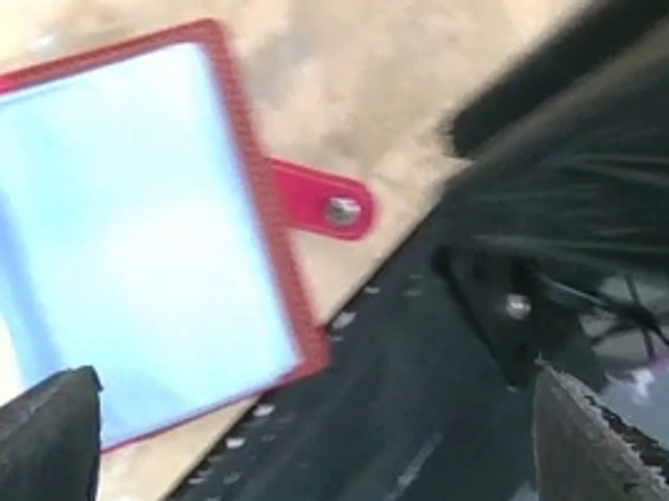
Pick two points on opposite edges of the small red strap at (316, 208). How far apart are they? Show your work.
Actual size: about 2.0 cm
Edge pixels: (310, 231), (326, 173)
Size in pixels = sqrt((326 - 310)^2 + (231 - 173)^2) = 60 px
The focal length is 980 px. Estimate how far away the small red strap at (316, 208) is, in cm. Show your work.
Distance from the camera = focal length * actual size / size in pixels = 980 * 2.0 / 60 = 32.7 cm
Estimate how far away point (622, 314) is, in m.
0.415
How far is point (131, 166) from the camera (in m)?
0.255
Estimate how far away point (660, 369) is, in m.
0.454
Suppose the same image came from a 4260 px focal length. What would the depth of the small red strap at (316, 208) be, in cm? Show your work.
Distance from the camera = focal length * actual size / size in pixels = 4260 * 2.0 / 60 = 142.0 cm
